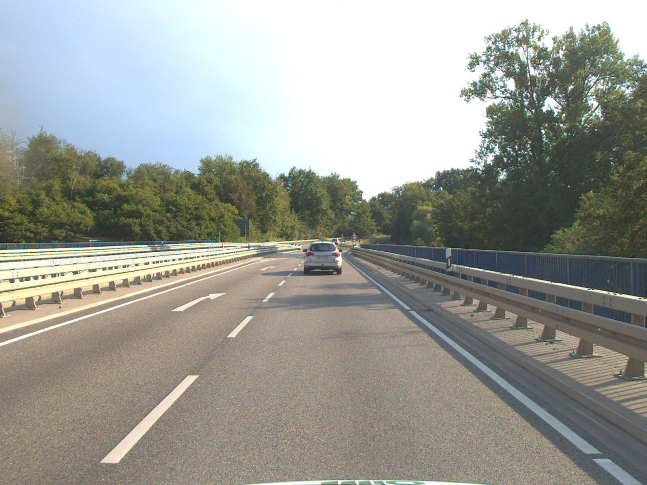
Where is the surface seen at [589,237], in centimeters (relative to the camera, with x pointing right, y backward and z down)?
(1622, -3941, -27)

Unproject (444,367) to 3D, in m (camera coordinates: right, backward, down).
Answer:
(1.46, -7.86, 1.44)

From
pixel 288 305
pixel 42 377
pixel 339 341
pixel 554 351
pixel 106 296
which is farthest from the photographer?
pixel 106 296

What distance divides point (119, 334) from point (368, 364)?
176 inches

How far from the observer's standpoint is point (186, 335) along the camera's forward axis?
34.1 ft

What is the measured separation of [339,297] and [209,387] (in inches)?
404

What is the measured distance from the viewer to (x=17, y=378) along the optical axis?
7.22 m

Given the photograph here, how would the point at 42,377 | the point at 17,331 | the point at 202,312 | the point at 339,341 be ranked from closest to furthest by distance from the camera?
the point at 42,377, the point at 339,341, the point at 17,331, the point at 202,312

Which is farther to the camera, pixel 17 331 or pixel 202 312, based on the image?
pixel 202 312

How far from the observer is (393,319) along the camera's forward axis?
12.5 meters

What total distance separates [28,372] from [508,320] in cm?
773

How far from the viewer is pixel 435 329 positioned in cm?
1105

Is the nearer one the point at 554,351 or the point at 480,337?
the point at 554,351

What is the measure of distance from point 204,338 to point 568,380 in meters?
5.58

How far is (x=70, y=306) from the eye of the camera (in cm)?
1379

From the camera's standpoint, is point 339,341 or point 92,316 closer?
point 339,341

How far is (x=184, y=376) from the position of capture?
7399mm

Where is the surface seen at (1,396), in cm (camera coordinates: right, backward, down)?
(-311, -638, 142)

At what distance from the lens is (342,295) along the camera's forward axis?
17516mm

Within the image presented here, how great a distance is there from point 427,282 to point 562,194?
63527 mm

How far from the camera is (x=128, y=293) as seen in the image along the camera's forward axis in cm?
1761

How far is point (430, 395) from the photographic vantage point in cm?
662

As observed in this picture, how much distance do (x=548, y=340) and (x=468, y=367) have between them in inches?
76.7
